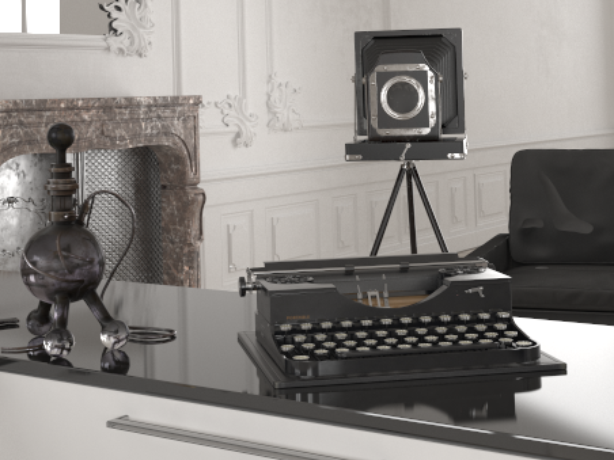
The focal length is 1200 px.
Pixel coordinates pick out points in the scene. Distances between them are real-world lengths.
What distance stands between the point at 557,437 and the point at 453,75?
448 centimetres

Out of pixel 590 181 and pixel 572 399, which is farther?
pixel 590 181

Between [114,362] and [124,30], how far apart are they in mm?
4682

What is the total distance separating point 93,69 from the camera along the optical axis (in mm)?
5938

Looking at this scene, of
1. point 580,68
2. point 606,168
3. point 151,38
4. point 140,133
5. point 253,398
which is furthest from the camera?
point 580,68

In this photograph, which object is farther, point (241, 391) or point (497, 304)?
point (497, 304)

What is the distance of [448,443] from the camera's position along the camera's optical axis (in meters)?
1.29

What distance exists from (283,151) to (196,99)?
5.05ft

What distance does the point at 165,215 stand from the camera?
5.96 m

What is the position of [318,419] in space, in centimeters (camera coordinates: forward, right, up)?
(137, 1, -21)

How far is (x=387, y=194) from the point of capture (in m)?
8.42

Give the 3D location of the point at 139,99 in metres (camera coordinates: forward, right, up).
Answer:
(5.52, -0.78, 0.60)

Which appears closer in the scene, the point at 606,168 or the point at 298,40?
the point at 606,168

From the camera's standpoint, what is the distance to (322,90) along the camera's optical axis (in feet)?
25.2

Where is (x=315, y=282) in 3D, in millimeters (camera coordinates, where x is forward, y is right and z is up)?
(1689, 12, -71)

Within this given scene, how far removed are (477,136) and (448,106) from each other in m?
4.15

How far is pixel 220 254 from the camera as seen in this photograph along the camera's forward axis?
6860 mm

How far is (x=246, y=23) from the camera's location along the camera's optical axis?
6.93 metres

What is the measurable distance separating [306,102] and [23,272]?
19.5 feet

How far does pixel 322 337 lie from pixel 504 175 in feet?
28.3

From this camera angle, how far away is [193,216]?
5.92 m

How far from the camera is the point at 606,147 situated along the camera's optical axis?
11.9 metres

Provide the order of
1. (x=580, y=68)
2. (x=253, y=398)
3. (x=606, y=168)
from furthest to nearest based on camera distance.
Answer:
1. (x=580, y=68)
2. (x=606, y=168)
3. (x=253, y=398)
